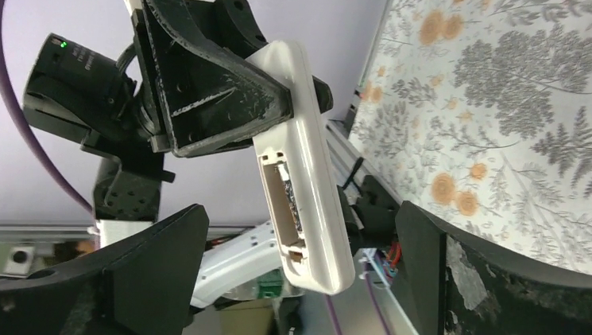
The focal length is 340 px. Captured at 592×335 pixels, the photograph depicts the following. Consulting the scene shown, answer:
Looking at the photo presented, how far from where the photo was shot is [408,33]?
50.8cm

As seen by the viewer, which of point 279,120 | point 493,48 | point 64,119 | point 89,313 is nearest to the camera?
point 89,313

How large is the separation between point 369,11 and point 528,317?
2.213 ft

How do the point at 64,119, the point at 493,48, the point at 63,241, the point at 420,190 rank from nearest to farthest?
the point at 64,119, the point at 493,48, the point at 420,190, the point at 63,241

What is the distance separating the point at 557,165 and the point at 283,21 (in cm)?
48.6

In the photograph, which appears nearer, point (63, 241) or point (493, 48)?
point (493, 48)

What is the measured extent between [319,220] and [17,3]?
1.957 feet

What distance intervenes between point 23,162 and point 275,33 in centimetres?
50.9

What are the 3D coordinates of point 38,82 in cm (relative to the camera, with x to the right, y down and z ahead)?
(-17.4, -5.8, 23.4)

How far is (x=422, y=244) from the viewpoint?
11.7cm

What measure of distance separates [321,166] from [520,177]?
0.260 metres

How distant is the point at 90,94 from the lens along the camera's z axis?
9.81 inches

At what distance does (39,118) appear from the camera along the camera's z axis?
25.7cm

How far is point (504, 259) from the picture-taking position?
0.082 meters

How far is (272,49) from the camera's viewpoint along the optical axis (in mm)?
167

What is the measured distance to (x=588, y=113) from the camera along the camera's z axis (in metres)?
0.276

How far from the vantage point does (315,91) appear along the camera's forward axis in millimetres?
172

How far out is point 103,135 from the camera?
0.274 m

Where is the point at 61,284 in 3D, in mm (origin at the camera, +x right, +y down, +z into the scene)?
(-44, 22, 65)

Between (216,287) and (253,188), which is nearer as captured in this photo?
(216,287)

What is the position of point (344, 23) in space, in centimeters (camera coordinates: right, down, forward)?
(9.2, -27.2, 64.7)

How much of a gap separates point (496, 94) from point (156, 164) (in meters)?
0.348
